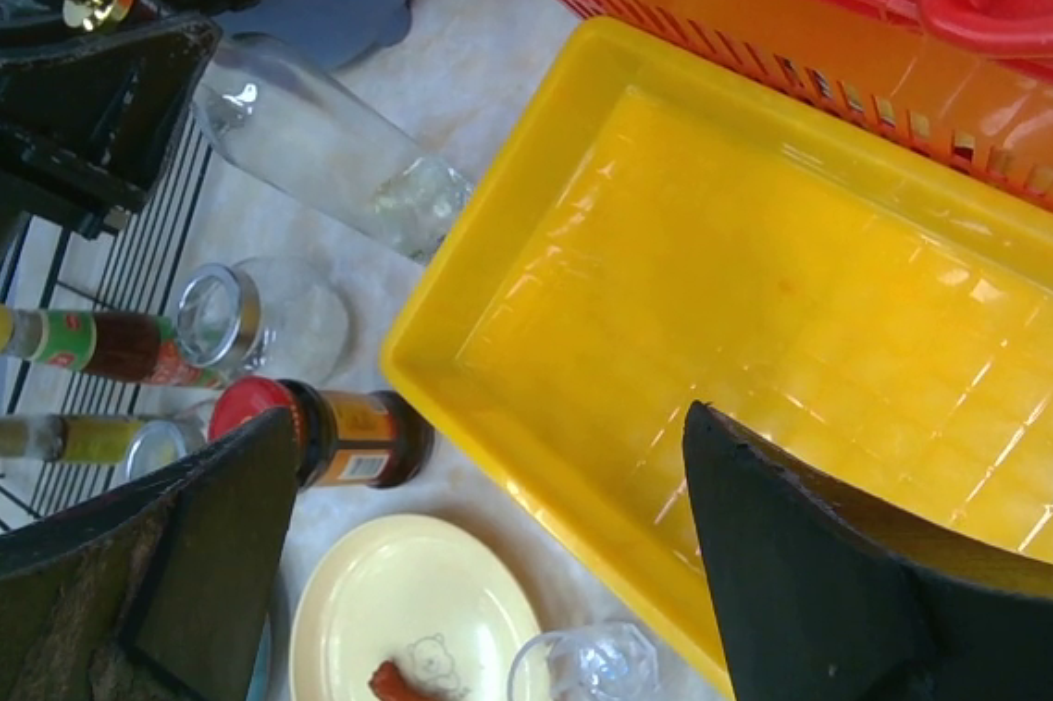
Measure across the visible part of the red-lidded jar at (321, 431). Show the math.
Actual size ~ 5.3 cm
Endpoints: (315, 485), (326, 391)
Size in the image = sqrt((326 - 315)**2 + (485 - 391)**2) = 95 px
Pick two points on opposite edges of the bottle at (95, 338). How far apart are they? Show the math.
Actual size ~ 4.2 cm
Endpoints: (92, 372), (98, 312)
Size in the image = sqrt((98 - 92)**2 + (372 - 312)**2) = 60 px
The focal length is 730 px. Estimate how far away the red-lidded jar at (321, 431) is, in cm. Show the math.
Depth = focal length * actual size / size in the image = 730 * 5.3 / 95 = 40.7 cm
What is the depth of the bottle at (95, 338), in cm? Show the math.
Depth = focal length * actual size / size in the image = 730 * 4.2 / 60 = 51.1 cm
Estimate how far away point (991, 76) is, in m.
0.208
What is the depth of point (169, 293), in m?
0.650
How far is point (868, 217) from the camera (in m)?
0.376
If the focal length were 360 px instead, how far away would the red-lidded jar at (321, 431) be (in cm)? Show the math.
Depth = focal length * actual size / size in the image = 360 * 5.3 / 95 = 20.1 cm
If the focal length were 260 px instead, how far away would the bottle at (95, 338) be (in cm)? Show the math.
Depth = focal length * actual size / size in the image = 260 * 4.2 / 60 = 18.2 cm
